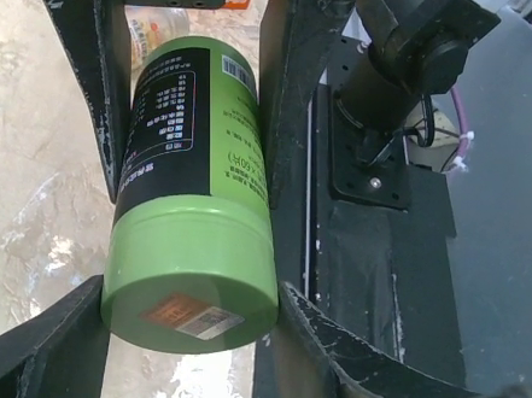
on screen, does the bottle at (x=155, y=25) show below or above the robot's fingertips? In the photo, the bottle at (x=155, y=25) is above the robot's fingertips.
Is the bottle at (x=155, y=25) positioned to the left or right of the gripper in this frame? To center on the bottle at (x=155, y=25), the arm must translate left.
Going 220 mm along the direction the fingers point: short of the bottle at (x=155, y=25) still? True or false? True
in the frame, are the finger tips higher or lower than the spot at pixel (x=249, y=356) The finger tips are higher in the frame.
